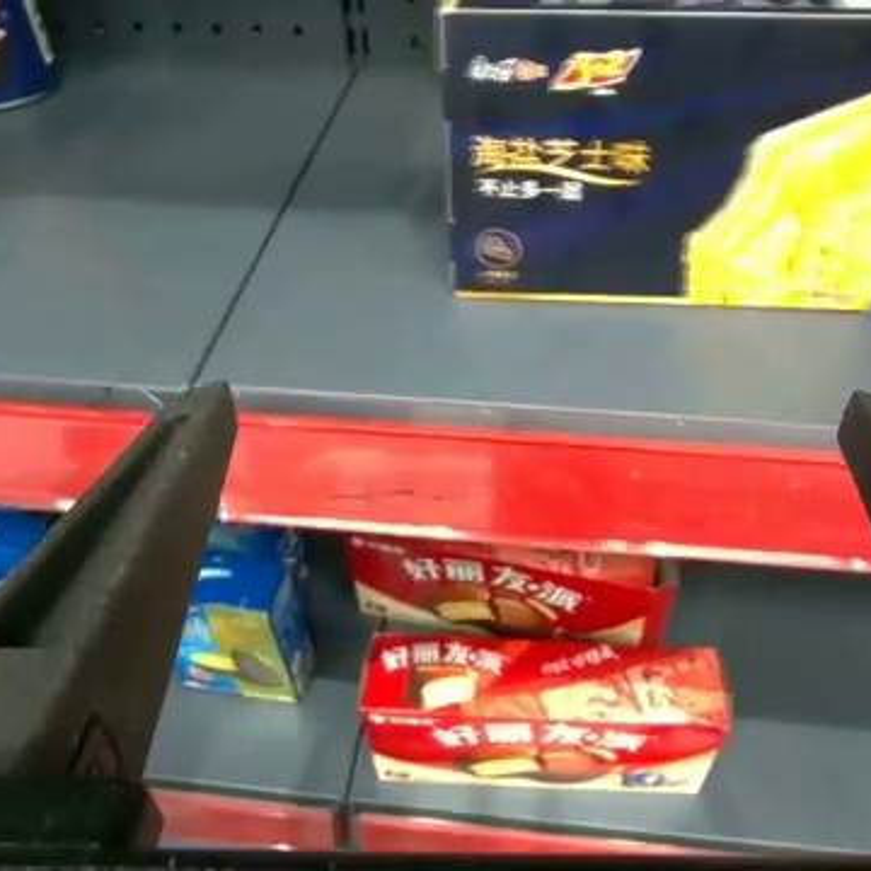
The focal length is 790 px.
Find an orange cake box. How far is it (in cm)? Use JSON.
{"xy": [494, 712], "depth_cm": 49.0}
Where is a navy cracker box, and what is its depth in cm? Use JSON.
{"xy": [698, 136], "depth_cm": 24.6}
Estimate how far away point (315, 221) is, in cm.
33.7
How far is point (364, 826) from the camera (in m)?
0.552
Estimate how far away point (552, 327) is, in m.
0.285
